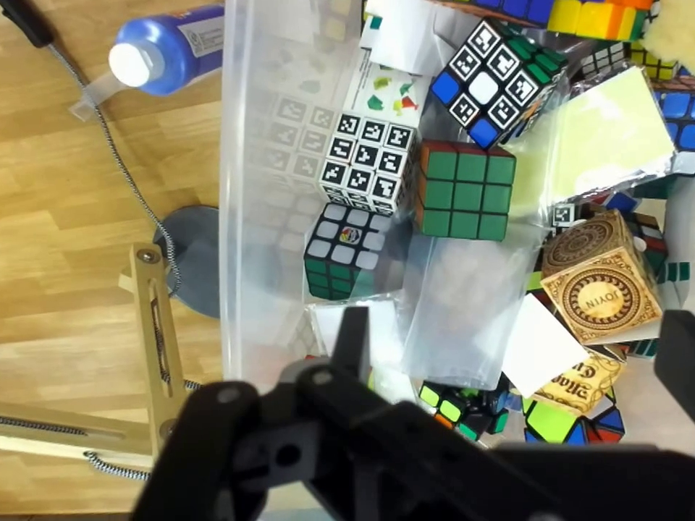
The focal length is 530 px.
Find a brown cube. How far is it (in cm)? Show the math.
Position in the image: (596, 283)
Opposite edges: (571, 228), (622, 330)
Apparent size = √((622 − 571)² + (330 − 228)²) = 114 px
True size ≈ 7.8 cm
Distance = focal length × true size / apparent size = 530 × 7.8 / 114 = 36.3 cm
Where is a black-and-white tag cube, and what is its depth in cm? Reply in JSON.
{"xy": [349, 121], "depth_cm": 37.2}
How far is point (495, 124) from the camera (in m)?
0.326
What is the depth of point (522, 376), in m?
0.381
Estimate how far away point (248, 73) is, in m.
0.217
